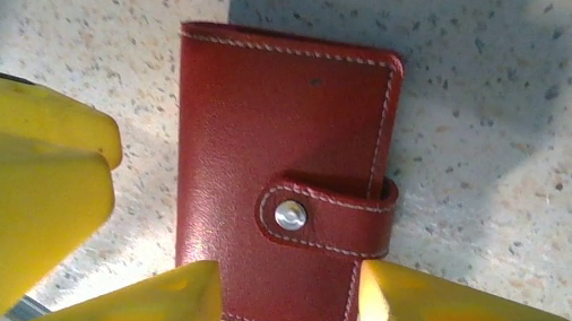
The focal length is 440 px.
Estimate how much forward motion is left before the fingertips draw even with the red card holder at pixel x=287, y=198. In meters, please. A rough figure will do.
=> 0.04
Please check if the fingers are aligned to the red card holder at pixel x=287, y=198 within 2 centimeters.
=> yes
